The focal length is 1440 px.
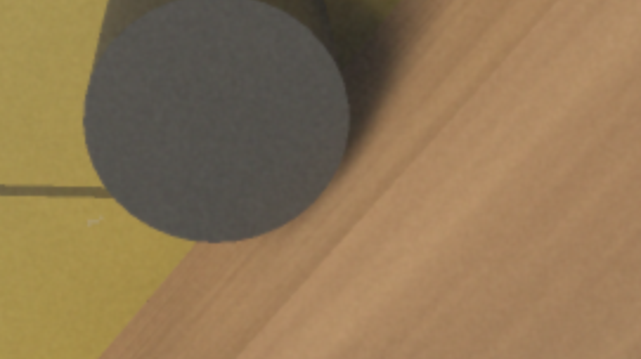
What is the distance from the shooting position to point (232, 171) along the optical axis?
0.167 meters

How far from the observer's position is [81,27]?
191 mm

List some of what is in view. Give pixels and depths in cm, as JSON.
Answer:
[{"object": "block", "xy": [443, 308], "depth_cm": 16.2}, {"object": "cap", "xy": [216, 88], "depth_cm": 16.3}]

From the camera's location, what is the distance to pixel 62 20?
191 mm

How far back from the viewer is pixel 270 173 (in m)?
0.168

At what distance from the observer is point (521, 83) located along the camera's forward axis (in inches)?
5.99

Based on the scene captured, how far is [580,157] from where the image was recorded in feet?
0.511

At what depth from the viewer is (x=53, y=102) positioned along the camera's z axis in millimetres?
195
